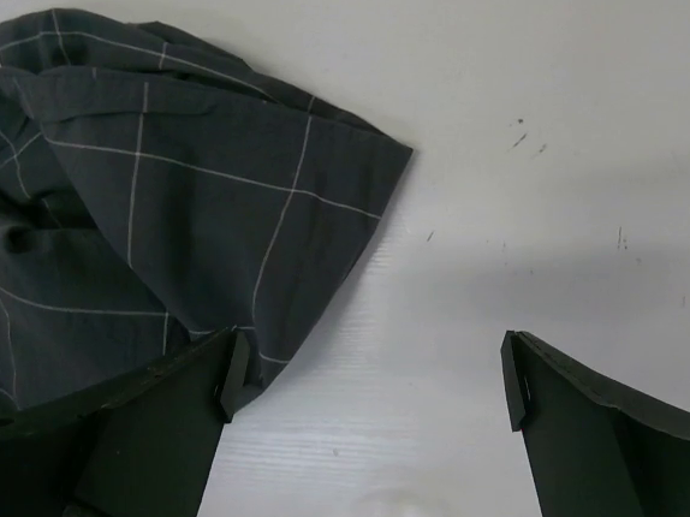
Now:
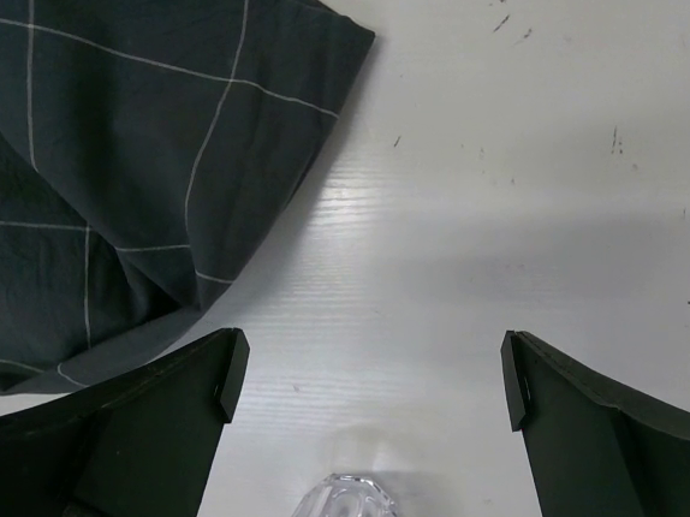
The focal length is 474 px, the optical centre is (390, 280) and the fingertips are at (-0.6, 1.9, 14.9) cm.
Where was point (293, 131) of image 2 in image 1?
[343, 232]
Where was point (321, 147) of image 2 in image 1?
[366, 245]
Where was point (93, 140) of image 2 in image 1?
[177, 241]
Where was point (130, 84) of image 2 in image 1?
[209, 195]
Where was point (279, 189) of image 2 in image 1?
[330, 282]
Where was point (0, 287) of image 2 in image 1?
[95, 368]
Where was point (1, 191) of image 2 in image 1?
[102, 286]
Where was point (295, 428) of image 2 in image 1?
[333, 490]
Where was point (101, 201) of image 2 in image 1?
[180, 291]
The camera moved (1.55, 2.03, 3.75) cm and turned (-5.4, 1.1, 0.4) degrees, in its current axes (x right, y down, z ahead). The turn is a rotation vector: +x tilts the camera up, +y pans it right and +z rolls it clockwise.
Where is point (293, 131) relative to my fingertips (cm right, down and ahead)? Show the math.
Match in image 1: (343, 232)
Lens distortion: small
Without the rotation = (343, 232) rotated by (5.4, -1.1, -0.4) degrees = (333, 187)
Shift in y = 187 - 131 = 56 px
Pixels from centre = 187 - 280 = -93 px
Depth = (focal length · move down - pixels from centre · move ahead) / shift = (474 · 2.03 - (-93) · 3.75) / 56 = (962.22 - (-348.75)) / 56 = 1310.97 / 56 = 23.4 cm
Right of the camera = (x - centre x) · depth / focal length = (293 - 390) · 23.4 / 474 = -4.8 cm
Down from the camera = (y - centre y) · depth / focal length = (131 - 280) · 23.4 / 474 = -7.4 cm
From the fingertips = (right, down, depth) - fingertips = (-4.8, -7.4, 23.4) - (-0.6, 1.9, 14.9) = (-4.2, -9.3, 8.5) cm
Would closing now pinch that exact spot? no
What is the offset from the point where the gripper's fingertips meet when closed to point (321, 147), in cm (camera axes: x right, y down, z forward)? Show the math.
Match in image 1: (366, 245)
Lens distortion: small
Without the rotation = (366, 245) rotated by (5.4, -1.1, -0.4) degrees = (356, 200)
Shift in y = 200 - 147 = 53 px
Pixels from centre = 200 - 280 = -80 px
Depth = (focal length · move down - pixels from centre · move ahead) / shift = (474 · 2.03 - (-80) · 3.75) / 53 = (962.22 - (-300)) / 53 = 1262.22 / 53 = 23.8 cm
Right of the camera = (x - centre x) · depth / focal length = (321 - 390) · 23.8 / 474 = -3.5 cm
Down from the camera = (y - centre y) · depth / focal length = (147 - 280) · 23.8 / 474 = -6.7 cm
From the fingertips = (right, down, depth) - fingertips = (-3.5, -6.7, 23.8) - (-0.6, 1.9, 14.9) = (-2.9, -8.6, 8.9) cm
Would closing now pinch that exact spot? no
